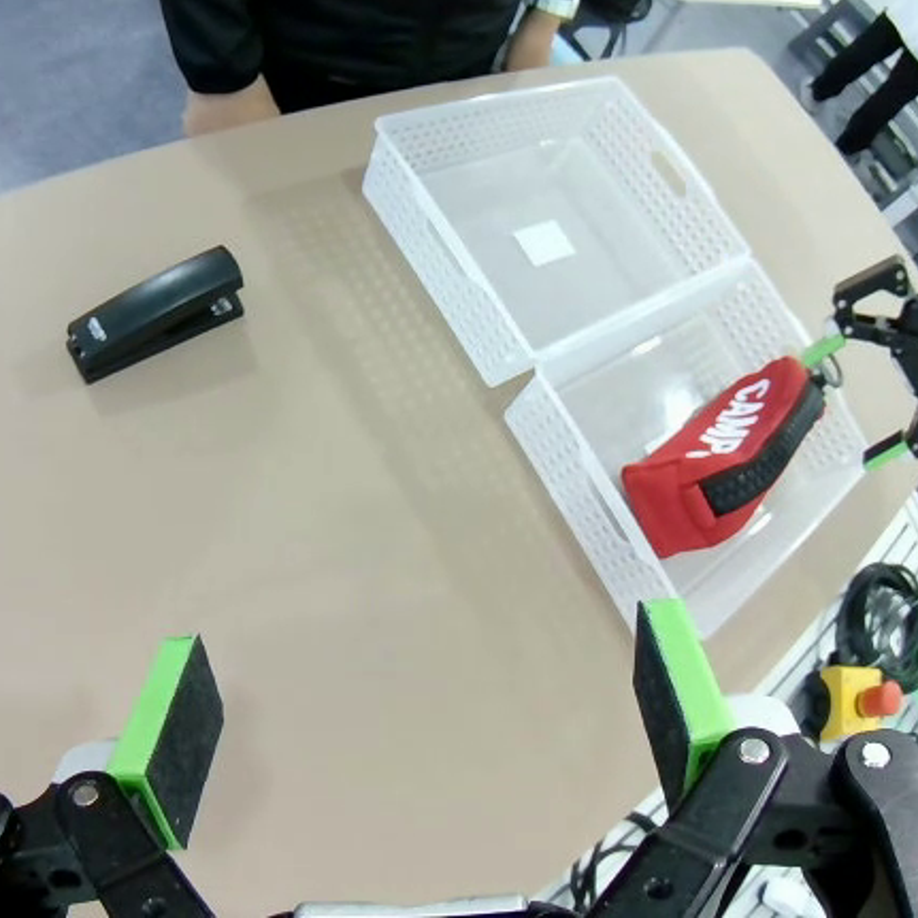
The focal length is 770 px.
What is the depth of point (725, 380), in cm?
64.5
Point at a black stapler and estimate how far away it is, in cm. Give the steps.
Location: (190, 299)
Opposite edges: (71, 351), (241, 275)
Apparent size = √((241 − 71)² + (351 − 275)²) = 186 px
Physical size ≈ 11.6 cm
Distance from the camera = focal length × physical size / apparent size = 770 × 11.6 / 186 = 48.0 cm
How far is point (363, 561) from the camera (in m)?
0.487
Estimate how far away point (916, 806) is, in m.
0.067
